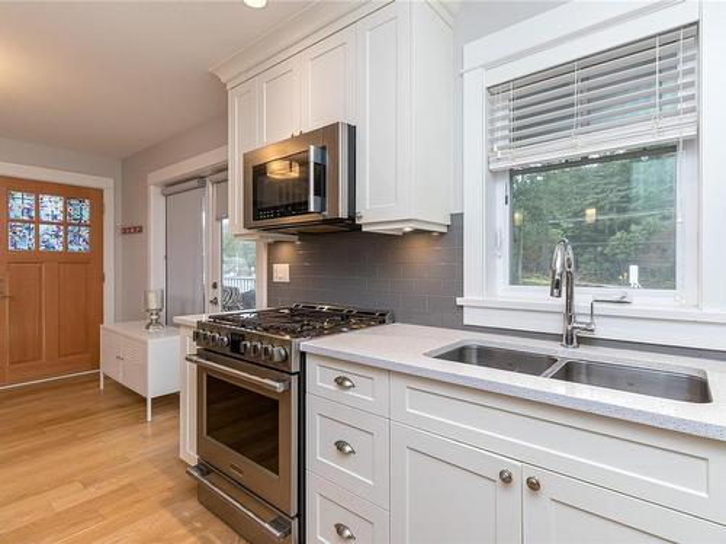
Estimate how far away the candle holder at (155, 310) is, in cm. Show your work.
Edge pixels: (154, 288), (154, 331)
True span ≈ 37.0 cm
Span in the image = 331 − 288 = 43 px
Focal length ≈ 410 px
Distance = focal length × true span ÷ span in the image = 410 × 37.0 ÷ 43 = 352.8 cm
